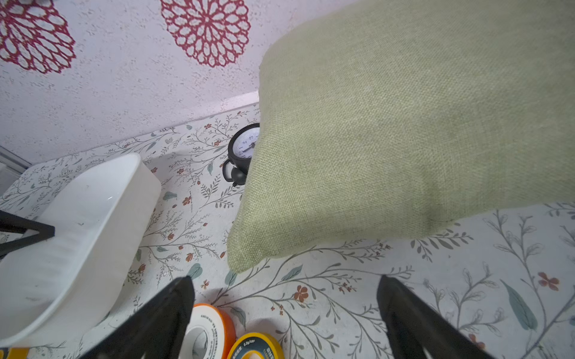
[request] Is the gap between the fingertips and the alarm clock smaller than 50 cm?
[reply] yep
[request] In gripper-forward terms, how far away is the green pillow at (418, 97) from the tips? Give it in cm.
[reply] roughly 11.2 cm
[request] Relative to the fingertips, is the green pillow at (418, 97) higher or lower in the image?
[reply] higher
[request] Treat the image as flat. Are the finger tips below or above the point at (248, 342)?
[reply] above
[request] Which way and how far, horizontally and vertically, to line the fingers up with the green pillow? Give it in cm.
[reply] 10.8 cm right / 6.8 cm up
